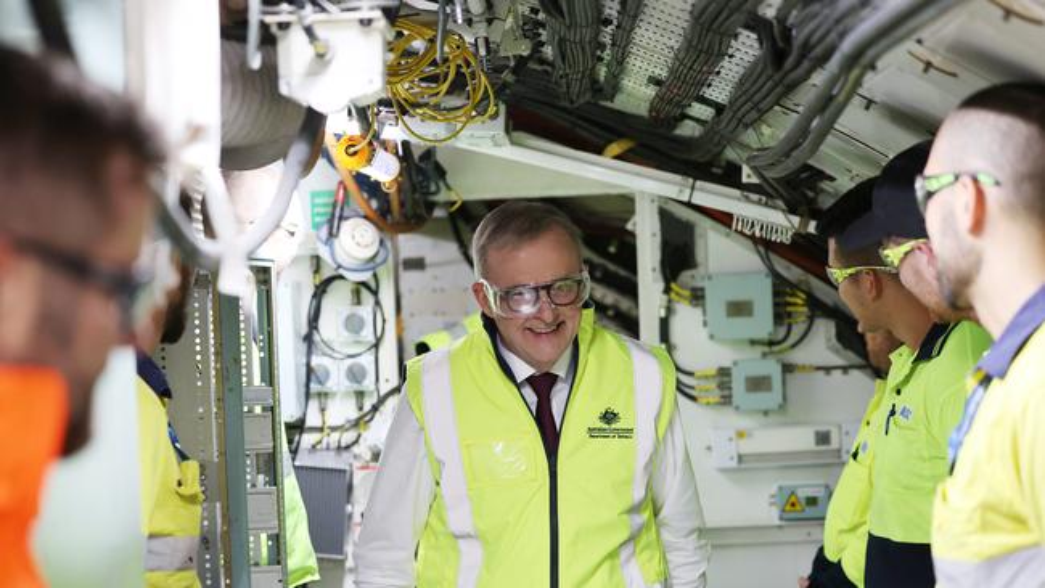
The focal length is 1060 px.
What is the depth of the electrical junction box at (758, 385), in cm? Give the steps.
Edges: (758, 358), (758, 412)
Physical size ≈ 23.5 cm
Apparent size = 412 - 358 = 54 px
Distance from the camera = focal length × physical size / apparent size = 1060 × 23.5 / 54 = 461.3 cm
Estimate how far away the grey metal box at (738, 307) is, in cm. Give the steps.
Edges: (738, 271), (738, 342)
Physical size ≈ 30.5 cm
Apparent size = 342 - 271 = 71 px
Distance from the camera = focal length × physical size / apparent size = 1060 × 30.5 / 71 = 455.4 cm
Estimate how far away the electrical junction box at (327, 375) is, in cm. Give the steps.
Edges: (326, 355), (326, 392)
Physical size ≈ 18.9 cm
Apparent size = 392 - 355 = 37 px
Distance from the camera = focal length × physical size / apparent size = 1060 × 18.9 / 37 = 541.5 cm
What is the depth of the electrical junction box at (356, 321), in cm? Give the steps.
Edges: (339, 323), (378, 323)
Physical size ≈ 20.2 cm
Apparent size = 378 - 339 = 39 px
Distance from the camera = focal length × physical size / apparent size = 1060 × 20.2 / 39 = 549.0 cm
